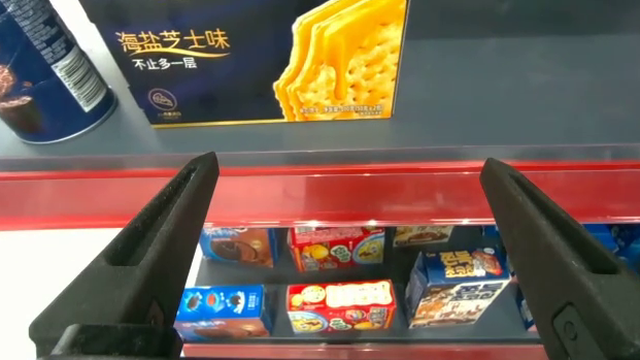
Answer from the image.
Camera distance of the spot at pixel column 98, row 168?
Roughly 21.1 cm.

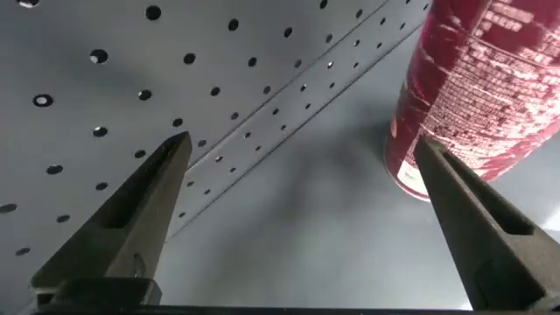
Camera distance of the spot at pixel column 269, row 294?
Roughly 18.6 cm.

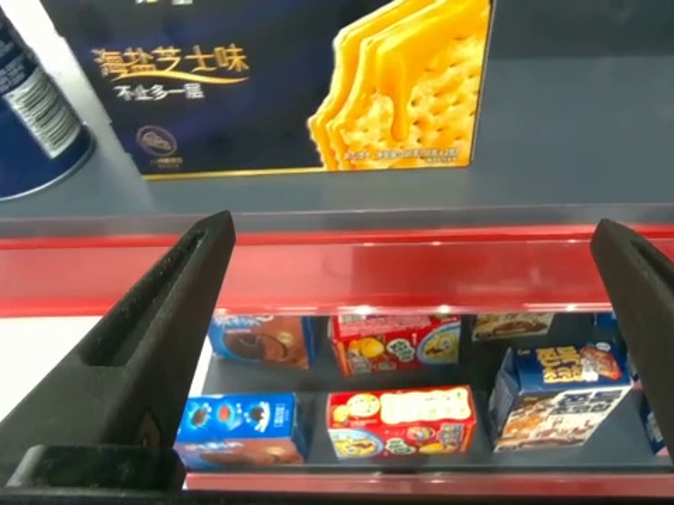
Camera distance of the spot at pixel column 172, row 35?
Roughly 17.7 cm.

